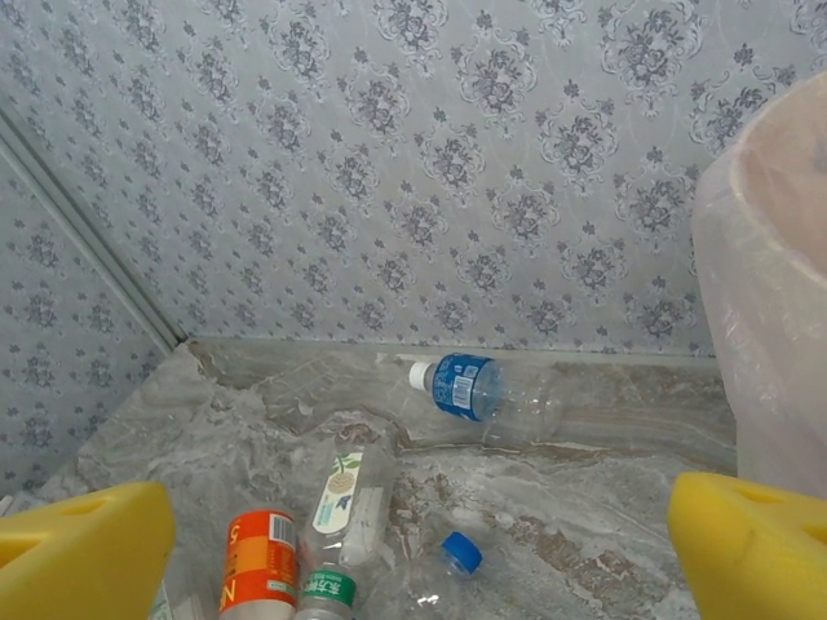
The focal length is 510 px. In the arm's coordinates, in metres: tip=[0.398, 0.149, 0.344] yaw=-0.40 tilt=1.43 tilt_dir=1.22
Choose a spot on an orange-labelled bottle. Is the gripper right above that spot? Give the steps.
Orange-labelled bottle: pixel (259, 562)
Spot straight below the gripper: below the image
Offset right in the image ~ -0.217 m
Offset up in the image ~ 0.167 m
Image right, in the arm's axes = (cos(yaw), sin(yaw)) = (cos(-0.40), sin(-0.40)) = (0.921, -0.389)
Image up, in the arm's axes = (-sin(yaw), cos(yaw)) = (0.389, 0.921)
Move = offset right * image right + offset up * image up = -0.217 * (0.921, -0.389) + 0.167 * (0.389, 0.921) = (-0.135, 0.238) m
New position = tip + move = (0.398, 0.149) + (-0.135, 0.238) = (0.263, 0.387) m
Distance to move = sqrt((-0.135)**2 + 0.238**2) = 0.274 m
Lined up (within 0.02 m)? 0.274 >= 0.02, so no
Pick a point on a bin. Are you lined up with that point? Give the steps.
Bin: pixel (769, 297)
Spot straight below the gripper: below the image
Offset right in the image ~ 0.101 m
Offset up in the image ~ 0.068 m
Image right, in the arm's axes = (cos(yaw), sin(yaw)) = (cos(-0.40), sin(-0.40)) = (0.921, -0.389)
Image up, in the arm's axes = (-sin(yaw), cos(yaw)) = (0.389, 0.921)
Move = offset right * image right + offset up * image up = 0.101 * (0.921, -0.389) + 0.068 * (0.389, 0.921) = (0.119, 0.023) m
New position = tip + move = (0.398, 0.149) + (0.119, 0.023) = (0.517, 0.172) m
Distance to move = sqrt(0.119**2 + 0.023**2) = 0.121 m
Lined up (within 0.02 m)? 0.121 >= 0.02, so no
